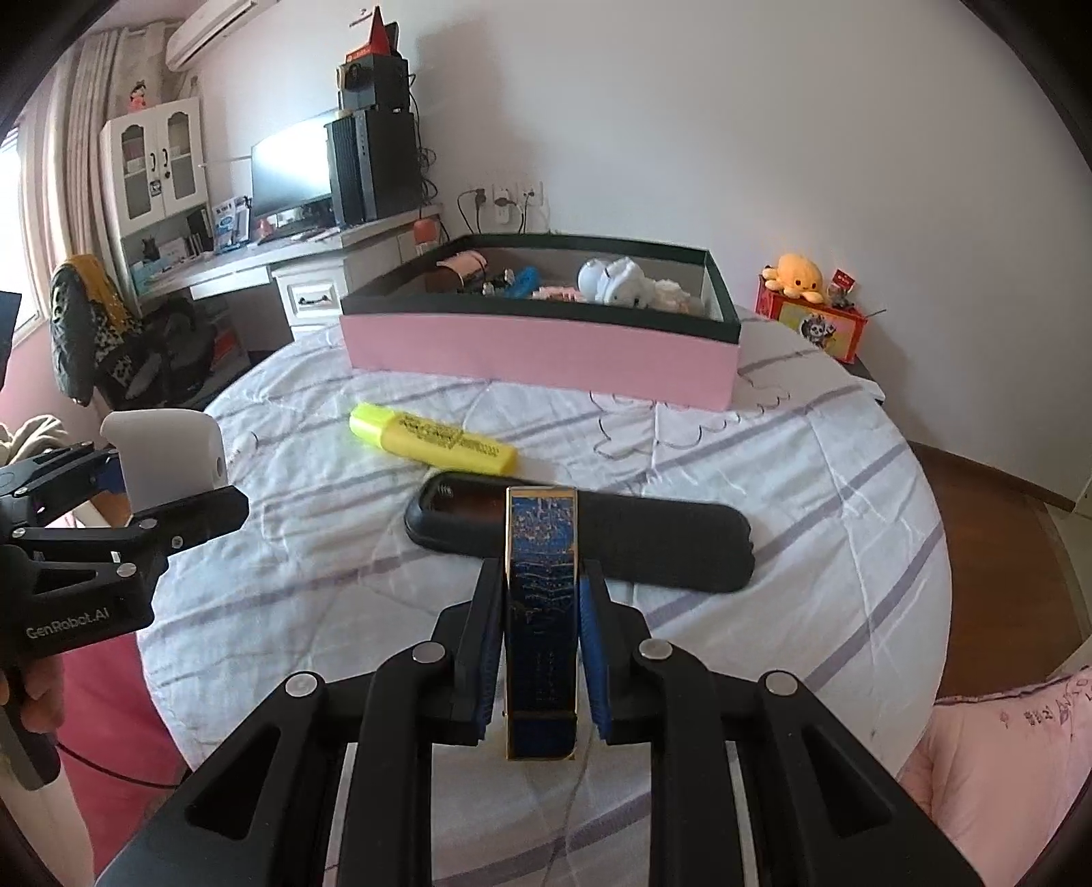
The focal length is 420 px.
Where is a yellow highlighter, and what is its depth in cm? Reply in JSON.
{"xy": [437, 437], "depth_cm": 20.7}
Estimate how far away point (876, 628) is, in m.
0.120
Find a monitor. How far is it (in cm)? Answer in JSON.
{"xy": [294, 171], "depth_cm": 107.2}
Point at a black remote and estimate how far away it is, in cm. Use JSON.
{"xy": [615, 540], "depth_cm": 15.7}
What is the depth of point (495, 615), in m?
0.088
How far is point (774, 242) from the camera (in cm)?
100.4
